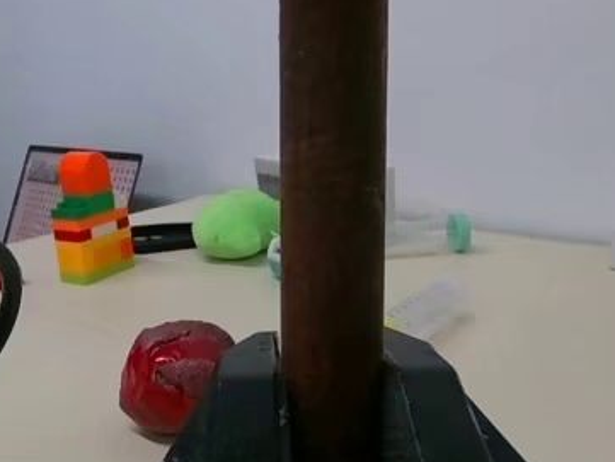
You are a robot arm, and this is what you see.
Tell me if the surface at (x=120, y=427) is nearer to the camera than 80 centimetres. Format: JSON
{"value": true}
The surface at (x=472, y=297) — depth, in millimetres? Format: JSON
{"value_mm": 523}
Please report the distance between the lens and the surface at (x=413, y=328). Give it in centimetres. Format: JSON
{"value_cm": 43.0}
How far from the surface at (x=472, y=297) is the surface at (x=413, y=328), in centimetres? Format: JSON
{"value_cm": 11.1}
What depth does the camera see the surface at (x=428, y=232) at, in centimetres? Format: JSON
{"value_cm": 66.8}
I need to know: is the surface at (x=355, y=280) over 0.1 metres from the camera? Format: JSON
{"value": false}
